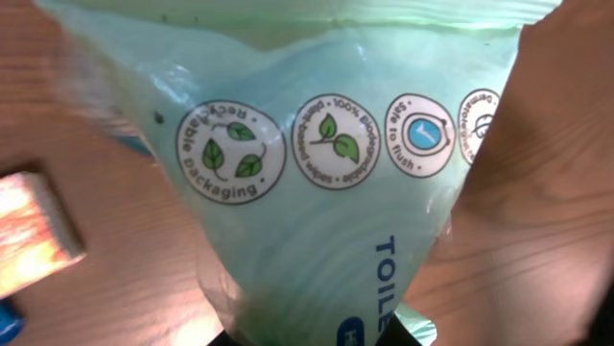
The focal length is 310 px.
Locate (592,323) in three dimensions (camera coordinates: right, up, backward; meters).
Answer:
(0.347, -0.183, -0.379)

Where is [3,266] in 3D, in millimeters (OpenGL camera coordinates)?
(-205, -62, -207)

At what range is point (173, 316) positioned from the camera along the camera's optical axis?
0.841ft

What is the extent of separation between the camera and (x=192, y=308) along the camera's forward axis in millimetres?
260

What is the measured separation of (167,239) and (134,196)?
4.4cm

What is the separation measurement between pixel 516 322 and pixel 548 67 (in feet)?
1.010

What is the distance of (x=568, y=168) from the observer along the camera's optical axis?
384 millimetres

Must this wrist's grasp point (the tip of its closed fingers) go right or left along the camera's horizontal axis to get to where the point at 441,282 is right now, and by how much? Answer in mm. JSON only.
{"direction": "right", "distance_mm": 139}

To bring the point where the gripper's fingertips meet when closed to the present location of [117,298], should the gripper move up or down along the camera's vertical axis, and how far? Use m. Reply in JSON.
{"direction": "down", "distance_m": 0.065}

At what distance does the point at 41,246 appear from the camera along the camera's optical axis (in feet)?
0.699

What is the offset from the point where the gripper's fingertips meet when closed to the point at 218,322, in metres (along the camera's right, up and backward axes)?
(-0.078, -0.094, -0.172)

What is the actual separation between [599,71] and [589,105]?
51 millimetres

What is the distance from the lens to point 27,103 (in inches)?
9.25

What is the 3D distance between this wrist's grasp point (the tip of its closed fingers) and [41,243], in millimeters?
220

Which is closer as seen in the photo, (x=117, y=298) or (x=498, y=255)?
(x=117, y=298)

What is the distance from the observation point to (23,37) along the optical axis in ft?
0.776

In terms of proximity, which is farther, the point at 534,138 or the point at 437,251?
the point at 534,138

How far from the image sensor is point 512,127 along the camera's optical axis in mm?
362

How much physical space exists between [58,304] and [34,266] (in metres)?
0.042

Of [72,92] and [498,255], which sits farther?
[498,255]

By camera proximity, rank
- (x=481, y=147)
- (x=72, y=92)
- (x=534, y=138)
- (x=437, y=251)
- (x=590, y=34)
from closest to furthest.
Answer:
(x=72, y=92), (x=437, y=251), (x=481, y=147), (x=534, y=138), (x=590, y=34)

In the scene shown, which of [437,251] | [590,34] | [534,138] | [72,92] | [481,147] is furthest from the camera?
[590,34]

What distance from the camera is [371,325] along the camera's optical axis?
0.061 meters

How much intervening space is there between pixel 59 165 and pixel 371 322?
0.898 feet

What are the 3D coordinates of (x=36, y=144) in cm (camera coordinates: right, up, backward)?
(-20.8, 2.2, -23.5)

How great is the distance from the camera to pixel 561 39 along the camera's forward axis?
1.288 ft

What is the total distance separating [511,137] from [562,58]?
5.43 inches
